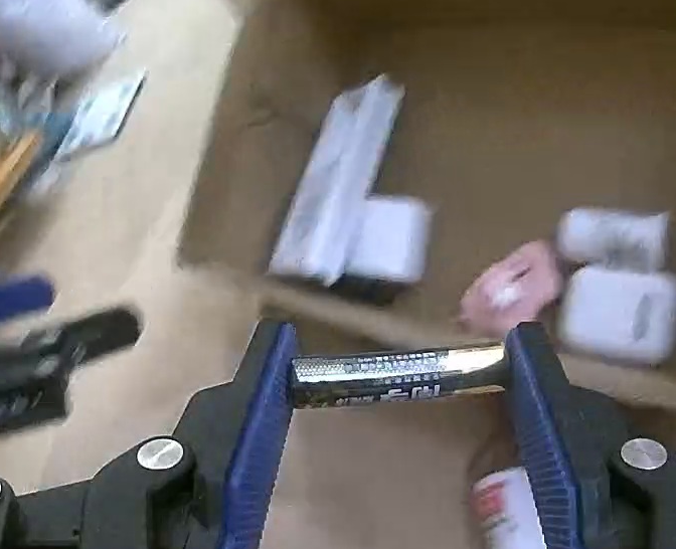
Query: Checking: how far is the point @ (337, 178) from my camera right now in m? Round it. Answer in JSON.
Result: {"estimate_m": 0.33}
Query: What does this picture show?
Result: A gripper with dark blue pads holds a shiny cylindrical object near a cardboard box that has several white items and a pink item in it.
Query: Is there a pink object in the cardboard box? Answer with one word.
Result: Yes
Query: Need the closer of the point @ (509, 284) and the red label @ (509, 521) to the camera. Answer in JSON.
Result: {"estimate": "red label"}
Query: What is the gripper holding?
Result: A shiny, battery-like cylinder
